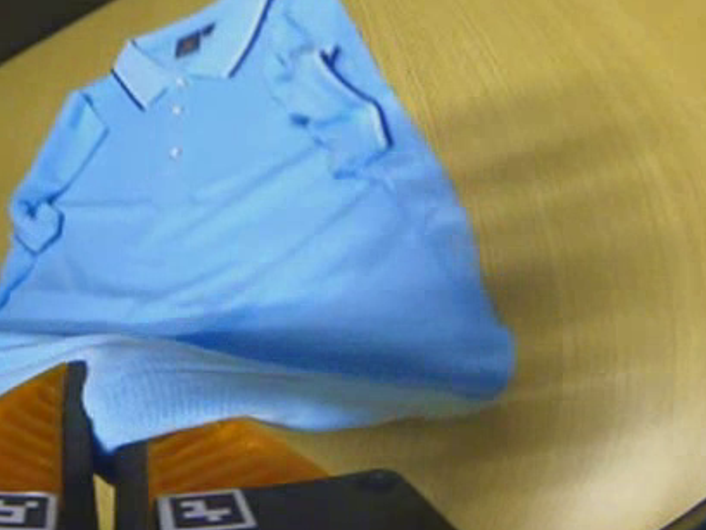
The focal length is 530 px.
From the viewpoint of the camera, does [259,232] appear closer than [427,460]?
No

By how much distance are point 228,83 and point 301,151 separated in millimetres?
108

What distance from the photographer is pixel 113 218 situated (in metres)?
0.361

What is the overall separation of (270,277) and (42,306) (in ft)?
0.612

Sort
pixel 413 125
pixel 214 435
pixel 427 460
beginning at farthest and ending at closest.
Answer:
1. pixel 413 125
2. pixel 427 460
3. pixel 214 435

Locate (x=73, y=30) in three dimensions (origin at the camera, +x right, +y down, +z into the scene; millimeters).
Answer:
(-329, -335, 519)

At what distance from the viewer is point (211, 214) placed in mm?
331

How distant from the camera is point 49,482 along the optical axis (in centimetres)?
7.7

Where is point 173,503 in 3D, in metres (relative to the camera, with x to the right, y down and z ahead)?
(-0.024, 0.047, 0.076)

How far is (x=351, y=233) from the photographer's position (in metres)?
0.296

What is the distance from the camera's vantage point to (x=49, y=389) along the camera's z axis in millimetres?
113

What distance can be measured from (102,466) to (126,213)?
0.987 ft

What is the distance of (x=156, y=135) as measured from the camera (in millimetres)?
383

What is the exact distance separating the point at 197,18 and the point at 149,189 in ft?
0.672

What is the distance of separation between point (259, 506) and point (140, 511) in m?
0.021

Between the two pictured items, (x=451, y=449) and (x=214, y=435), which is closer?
(x=214, y=435)

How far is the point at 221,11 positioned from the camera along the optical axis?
0.408m

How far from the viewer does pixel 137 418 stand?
0.109 meters

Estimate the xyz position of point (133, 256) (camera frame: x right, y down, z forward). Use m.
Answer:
(-0.151, -0.006, 0.338)

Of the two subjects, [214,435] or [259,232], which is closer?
[214,435]

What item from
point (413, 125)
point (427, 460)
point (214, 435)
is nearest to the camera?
point (214, 435)

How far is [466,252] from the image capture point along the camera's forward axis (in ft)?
0.891

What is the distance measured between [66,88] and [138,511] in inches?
21.46
